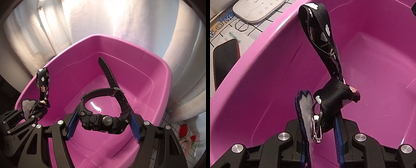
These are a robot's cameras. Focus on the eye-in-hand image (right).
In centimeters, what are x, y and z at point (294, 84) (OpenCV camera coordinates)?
(-2.2, 0.0, 18.9)

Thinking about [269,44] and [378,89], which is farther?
[378,89]

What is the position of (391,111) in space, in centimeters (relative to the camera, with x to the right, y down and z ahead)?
(14.8, 5.6, 26.2)

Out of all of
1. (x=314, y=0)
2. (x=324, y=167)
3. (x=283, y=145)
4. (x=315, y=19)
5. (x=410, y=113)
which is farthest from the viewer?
(x=410, y=113)

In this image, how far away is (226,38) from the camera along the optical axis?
35.2 centimetres

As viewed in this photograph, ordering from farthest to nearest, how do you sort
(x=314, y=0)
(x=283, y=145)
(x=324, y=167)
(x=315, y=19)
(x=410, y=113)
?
1. (x=410, y=113)
2. (x=324, y=167)
3. (x=314, y=0)
4. (x=315, y=19)
5. (x=283, y=145)

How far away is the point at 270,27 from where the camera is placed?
11.3 centimetres

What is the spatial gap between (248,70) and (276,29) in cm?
3.9

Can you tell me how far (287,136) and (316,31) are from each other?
7.4 centimetres

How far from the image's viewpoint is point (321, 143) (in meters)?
0.249

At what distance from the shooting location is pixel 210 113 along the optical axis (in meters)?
0.087

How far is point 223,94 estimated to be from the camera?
3.62 inches

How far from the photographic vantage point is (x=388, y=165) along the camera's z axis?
6.3 cm

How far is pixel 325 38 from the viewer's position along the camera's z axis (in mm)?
106

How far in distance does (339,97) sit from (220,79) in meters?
0.307

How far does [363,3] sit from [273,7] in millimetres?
239

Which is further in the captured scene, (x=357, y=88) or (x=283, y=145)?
(x=357, y=88)

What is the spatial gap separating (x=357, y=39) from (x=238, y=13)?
0.334 m

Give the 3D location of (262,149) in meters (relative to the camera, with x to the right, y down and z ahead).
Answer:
(-0.026, 0.035, 0.071)

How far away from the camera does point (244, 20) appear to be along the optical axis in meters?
0.371

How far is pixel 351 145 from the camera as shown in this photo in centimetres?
7.6

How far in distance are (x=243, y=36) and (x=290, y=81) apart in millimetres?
261
